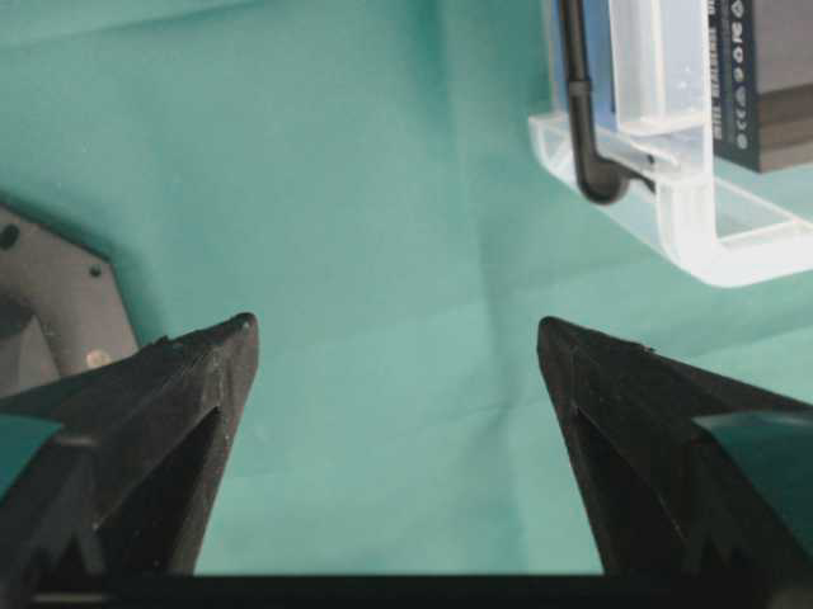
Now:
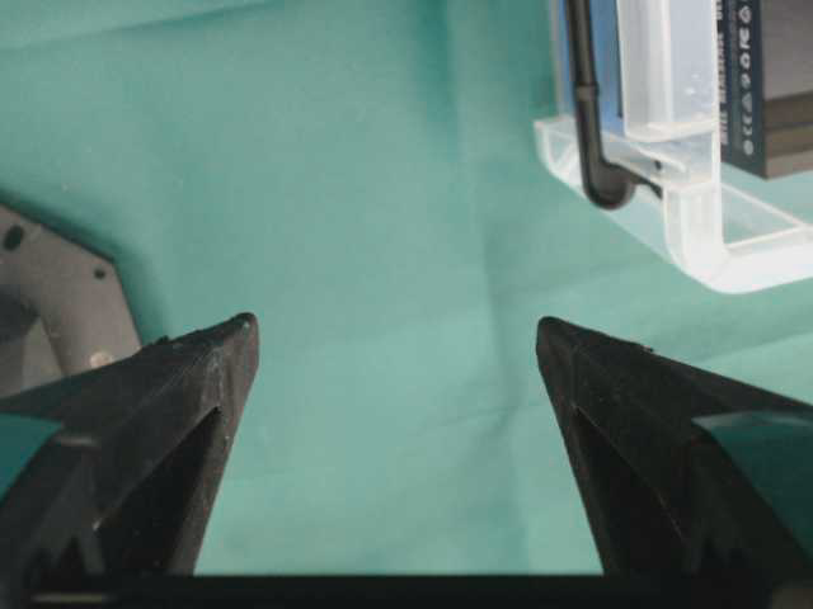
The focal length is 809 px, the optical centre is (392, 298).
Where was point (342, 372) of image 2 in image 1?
[338, 370]
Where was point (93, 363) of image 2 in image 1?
[90, 363]
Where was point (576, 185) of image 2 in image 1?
[570, 181]
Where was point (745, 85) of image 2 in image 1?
[738, 79]
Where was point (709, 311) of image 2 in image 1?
[705, 308]
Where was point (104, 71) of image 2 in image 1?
[99, 70]
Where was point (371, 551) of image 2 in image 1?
[369, 550]
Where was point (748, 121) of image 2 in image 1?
[742, 115]
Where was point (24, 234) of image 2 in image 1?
[20, 233]
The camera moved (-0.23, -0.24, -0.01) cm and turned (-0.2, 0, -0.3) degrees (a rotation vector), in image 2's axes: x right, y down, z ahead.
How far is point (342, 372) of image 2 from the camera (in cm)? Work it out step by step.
In image 1: (338, 370)
Lens distortion: small
Without the rotation = (338, 370) rotated by (0.2, 0, 0.3) degrees = (338, 367)
Parallax in y = 367 − 372 = -5 px, too small to triangulate
Depth ≈ 46.0 cm
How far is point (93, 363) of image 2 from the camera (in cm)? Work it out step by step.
In image 1: (90, 363)
Lens distortion: small
Without the rotation = (90, 363) rotated by (0.2, 0, 0.3) degrees = (90, 359)
Parallax in y = 359 − 363 = -4 px, too small to triangulate
Depth ≈ 40.1 cm
